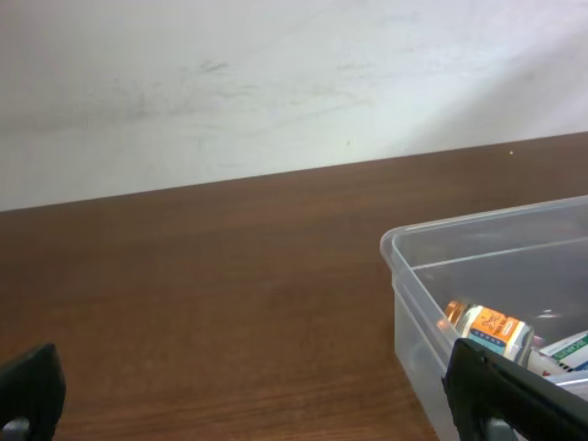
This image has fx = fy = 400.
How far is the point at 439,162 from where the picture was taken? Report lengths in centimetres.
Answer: 62.1 centimetres
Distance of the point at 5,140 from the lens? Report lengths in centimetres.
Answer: 55.3 centimetres
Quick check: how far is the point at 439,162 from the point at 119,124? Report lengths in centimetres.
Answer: 48.1 centimetres
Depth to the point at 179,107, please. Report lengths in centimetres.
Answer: 56.8 centimetres
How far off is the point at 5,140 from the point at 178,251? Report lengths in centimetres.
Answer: 34.7 centimetres
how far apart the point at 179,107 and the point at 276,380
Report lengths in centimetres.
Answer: 42.4 centimetres
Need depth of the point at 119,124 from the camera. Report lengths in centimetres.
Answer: 56.7 centimetres
